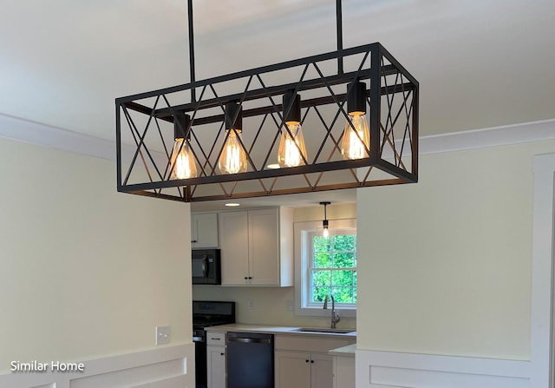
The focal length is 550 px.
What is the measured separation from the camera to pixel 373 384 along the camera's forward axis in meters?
3.32

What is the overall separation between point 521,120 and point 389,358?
1542 millimetres

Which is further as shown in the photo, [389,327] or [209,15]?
[389,327]

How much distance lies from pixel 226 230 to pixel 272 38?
4.88 meters

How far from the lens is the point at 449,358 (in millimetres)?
3096

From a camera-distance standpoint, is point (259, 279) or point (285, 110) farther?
point (259, 279)

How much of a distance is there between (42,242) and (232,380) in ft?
12.2

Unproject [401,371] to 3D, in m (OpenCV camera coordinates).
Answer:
(0.73, 1.04, 3.25)

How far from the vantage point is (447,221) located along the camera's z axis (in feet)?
10.5

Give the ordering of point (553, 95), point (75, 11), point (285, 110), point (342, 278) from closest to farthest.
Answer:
point (285, 110) → point (75, 11) → point (553, 95) → point (342, 278)

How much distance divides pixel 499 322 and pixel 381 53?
236 centimetres

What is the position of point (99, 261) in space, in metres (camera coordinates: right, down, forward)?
(-1.01, 0.38, 3.12)

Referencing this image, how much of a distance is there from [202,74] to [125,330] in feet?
5.95

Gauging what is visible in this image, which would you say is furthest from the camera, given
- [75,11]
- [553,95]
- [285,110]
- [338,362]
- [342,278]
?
[342,278]

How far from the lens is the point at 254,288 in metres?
6.59

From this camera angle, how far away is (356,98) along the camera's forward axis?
3.90 feet

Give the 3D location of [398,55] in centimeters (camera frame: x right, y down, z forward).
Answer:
(42, -48, 191)

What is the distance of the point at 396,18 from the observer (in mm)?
1602

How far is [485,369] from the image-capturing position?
9.85 feet

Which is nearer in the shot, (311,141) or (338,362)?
(311,141)

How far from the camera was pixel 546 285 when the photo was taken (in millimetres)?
2881

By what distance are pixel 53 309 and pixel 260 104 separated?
1.50 metres

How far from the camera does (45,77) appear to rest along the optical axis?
2.09 meters
